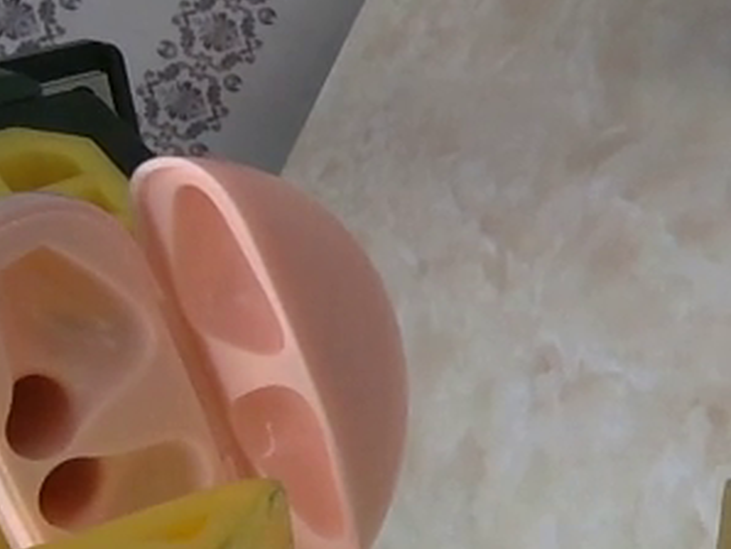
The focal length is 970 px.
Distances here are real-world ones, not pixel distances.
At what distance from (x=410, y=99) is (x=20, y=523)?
51.2cm

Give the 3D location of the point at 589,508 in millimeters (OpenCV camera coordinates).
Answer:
(82, 85, 355)

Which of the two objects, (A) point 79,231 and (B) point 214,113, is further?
(B) point 214,113

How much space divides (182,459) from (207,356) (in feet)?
0.037

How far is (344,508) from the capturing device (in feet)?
0.350

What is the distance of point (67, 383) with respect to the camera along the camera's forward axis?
4.19 inches

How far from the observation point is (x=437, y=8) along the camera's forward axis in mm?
612

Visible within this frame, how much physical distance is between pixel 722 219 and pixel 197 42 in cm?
50.5

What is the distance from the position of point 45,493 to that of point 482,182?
0.401 metres

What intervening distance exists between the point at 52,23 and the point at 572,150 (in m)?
0.433

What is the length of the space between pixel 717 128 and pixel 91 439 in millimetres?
316

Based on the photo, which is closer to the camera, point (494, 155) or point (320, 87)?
point (494, 155)

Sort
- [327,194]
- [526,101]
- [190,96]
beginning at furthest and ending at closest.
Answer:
[190,96] → [327,194] → [526,101]

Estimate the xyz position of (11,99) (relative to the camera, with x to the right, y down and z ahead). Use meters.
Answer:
(-0.057, -0.029, 0.163)

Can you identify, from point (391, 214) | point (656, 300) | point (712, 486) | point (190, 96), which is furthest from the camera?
point (190, 96)

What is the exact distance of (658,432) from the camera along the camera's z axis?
0.340 meters

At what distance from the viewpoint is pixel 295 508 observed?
0.113m

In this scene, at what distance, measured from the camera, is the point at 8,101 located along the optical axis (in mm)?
162

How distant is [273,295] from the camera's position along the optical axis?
4.00 inches

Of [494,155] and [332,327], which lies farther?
[494,155]

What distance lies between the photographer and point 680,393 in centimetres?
33.7

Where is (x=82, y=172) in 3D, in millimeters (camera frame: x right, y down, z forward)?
(-41, -15, 148)

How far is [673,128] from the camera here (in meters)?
0.385
